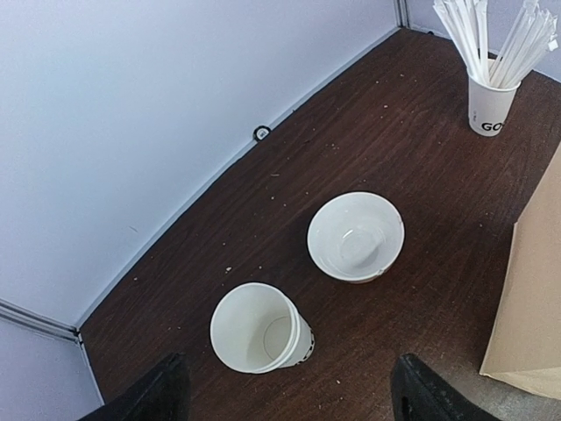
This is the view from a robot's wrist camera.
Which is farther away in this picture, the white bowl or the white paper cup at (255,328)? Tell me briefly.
Probably the white bowl.
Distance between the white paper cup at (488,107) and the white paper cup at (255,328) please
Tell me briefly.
The distance is about 46.5 cm.
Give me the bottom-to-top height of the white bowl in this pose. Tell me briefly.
I'd say 6.0 cm.
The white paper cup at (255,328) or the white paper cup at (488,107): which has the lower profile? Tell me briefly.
It's the white paper cup at (488,107).
